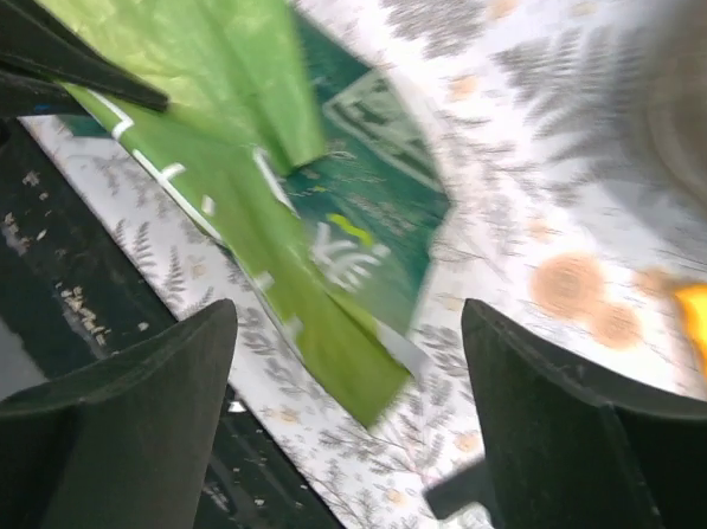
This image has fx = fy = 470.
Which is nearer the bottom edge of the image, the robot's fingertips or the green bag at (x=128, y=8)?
The robot's fingertips.

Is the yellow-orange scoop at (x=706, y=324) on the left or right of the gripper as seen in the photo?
Right.

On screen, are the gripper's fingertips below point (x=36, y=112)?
Yes.

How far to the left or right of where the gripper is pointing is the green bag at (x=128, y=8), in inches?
Left 3.6 in.

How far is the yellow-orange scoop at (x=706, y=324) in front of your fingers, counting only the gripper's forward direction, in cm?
6.5 cm.

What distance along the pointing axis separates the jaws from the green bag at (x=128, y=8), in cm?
11.6 cm.

